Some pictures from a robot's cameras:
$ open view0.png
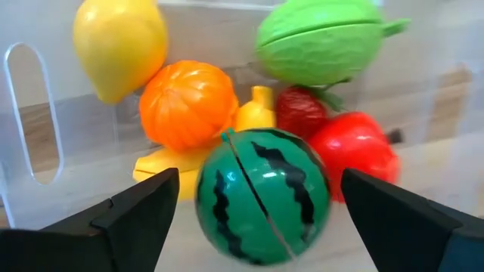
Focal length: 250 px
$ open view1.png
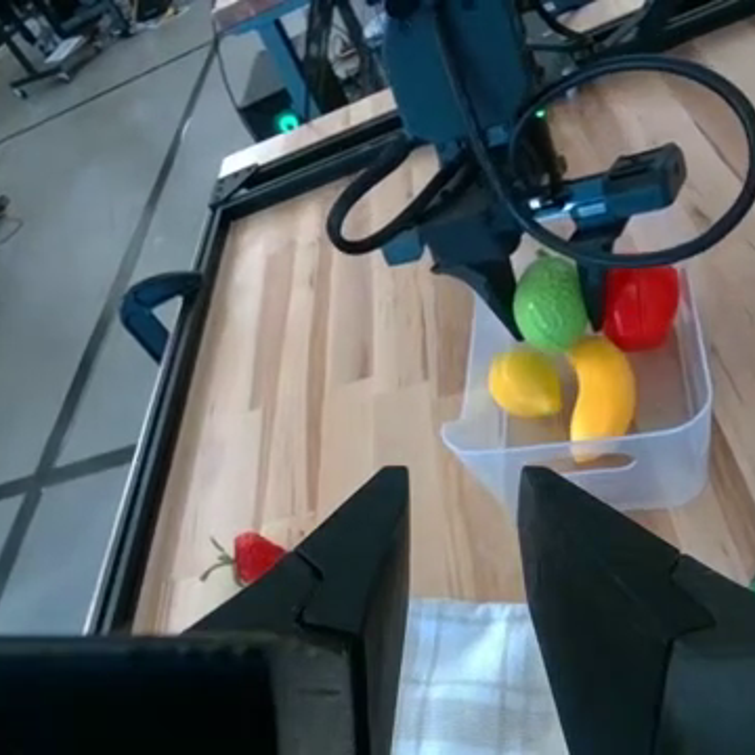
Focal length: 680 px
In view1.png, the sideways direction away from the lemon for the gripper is left.
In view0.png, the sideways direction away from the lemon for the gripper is right.
